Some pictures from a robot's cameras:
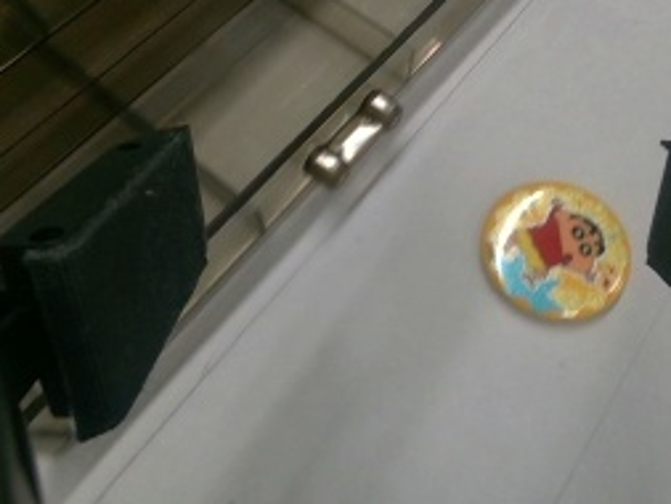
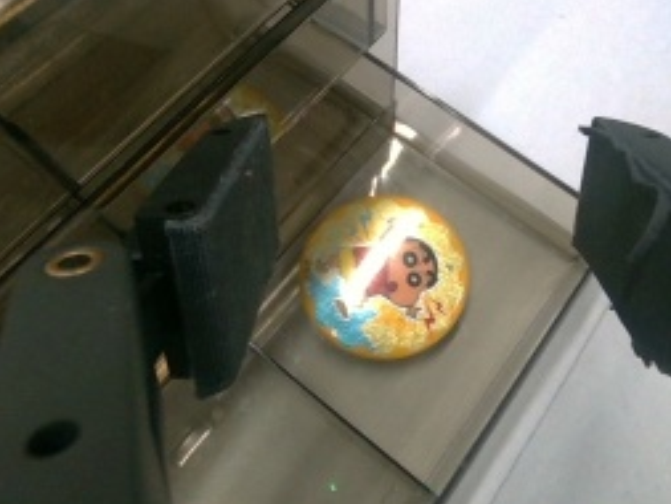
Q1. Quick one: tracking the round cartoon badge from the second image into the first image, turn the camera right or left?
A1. right

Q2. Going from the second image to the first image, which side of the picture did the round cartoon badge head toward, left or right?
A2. right

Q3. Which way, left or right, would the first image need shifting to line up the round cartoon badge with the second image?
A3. left

